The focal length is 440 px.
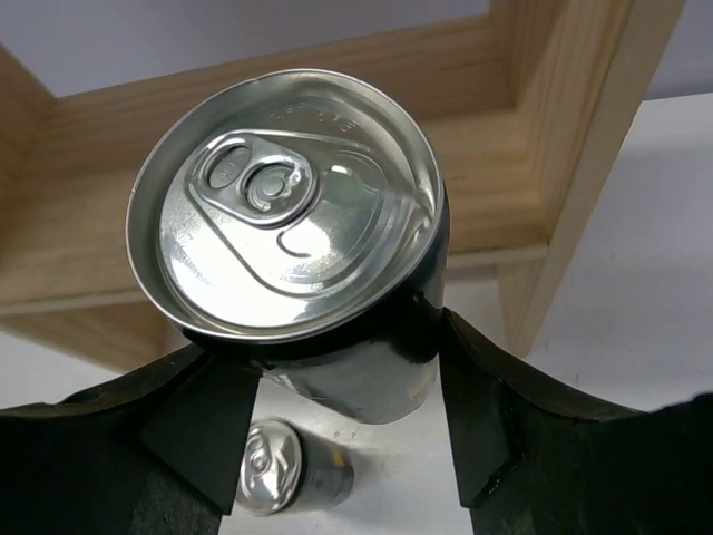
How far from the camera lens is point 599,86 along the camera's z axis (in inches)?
5.67

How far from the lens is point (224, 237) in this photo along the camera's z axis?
0.10 m

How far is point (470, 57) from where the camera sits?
0.30 meters

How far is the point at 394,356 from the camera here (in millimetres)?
121

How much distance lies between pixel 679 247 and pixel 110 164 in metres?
0.51

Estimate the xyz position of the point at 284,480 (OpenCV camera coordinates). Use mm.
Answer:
(-48, 128, 259)

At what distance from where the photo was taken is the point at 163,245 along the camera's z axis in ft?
0.34

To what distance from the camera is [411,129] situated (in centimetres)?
10.4

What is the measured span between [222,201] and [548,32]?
0.551 feet

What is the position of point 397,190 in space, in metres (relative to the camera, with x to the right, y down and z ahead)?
(0.007, -0.017, 0.100)

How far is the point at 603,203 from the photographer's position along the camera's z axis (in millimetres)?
465

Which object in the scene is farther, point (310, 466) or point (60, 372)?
point (60, 372)

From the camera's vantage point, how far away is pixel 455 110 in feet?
0.92

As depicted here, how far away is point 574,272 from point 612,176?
12.8 centimetres

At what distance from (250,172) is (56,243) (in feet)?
0.87

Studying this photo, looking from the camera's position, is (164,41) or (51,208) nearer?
(51,208)

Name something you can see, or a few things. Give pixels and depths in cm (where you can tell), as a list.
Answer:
- shelf (335, 67)
- can (284, 201): 10.0 cm

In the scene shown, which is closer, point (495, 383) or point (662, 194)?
point (495, 383)
